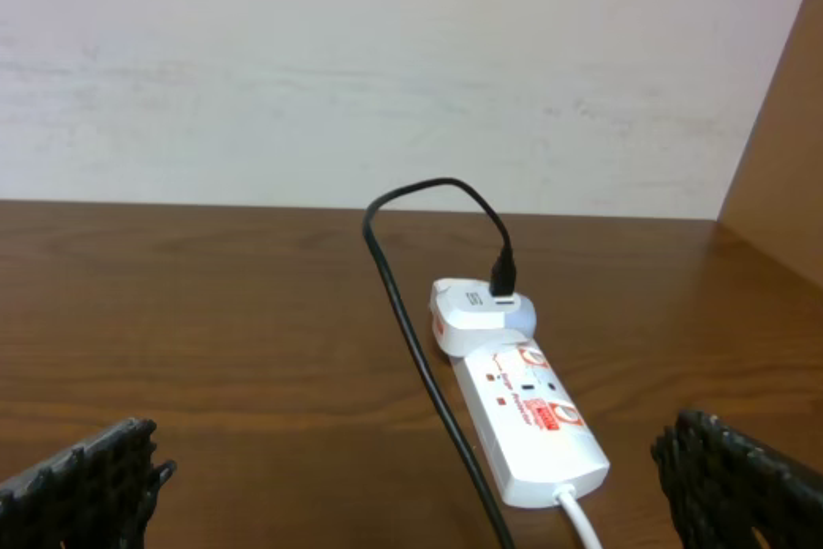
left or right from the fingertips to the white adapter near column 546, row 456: right
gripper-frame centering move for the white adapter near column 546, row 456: right 8 cm / down 14 cm
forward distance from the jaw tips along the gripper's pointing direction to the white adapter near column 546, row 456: 15 cm
